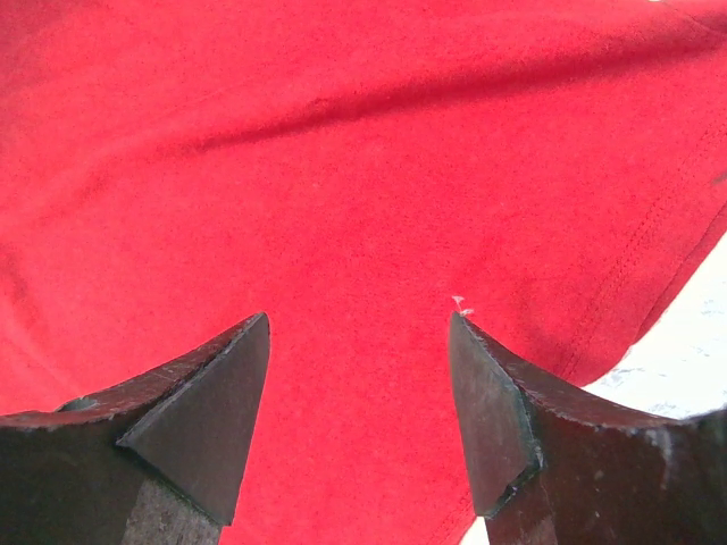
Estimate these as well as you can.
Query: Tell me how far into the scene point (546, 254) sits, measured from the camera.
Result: Estimated at 22.3 cm.
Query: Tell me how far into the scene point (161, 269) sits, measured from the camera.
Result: Estimated at 28.4 cm.
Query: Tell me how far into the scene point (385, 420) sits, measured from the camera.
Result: Estimated at 25.4 cm.
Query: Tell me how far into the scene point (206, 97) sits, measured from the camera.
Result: Estimated at 25.9 cm.
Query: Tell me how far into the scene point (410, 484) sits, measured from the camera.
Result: Estimated at 25.3 cm.
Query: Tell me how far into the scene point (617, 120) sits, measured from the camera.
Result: Estimated at 20.9 cm.
